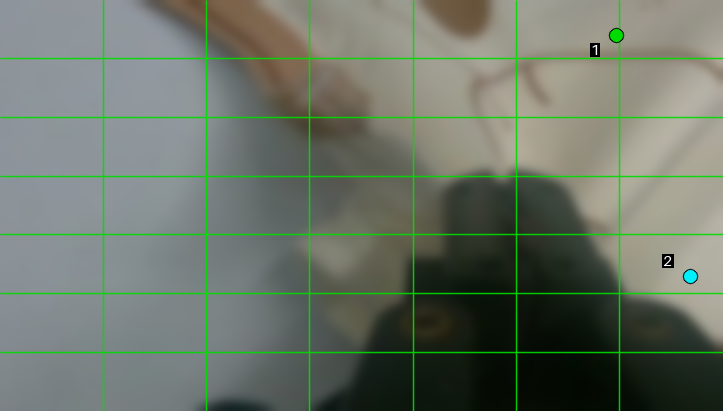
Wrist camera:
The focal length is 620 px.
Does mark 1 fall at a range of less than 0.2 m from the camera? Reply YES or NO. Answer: YES
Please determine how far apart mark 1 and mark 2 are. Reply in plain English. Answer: About 0.071 m, straight-line.
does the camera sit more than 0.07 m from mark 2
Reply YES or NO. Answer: YES
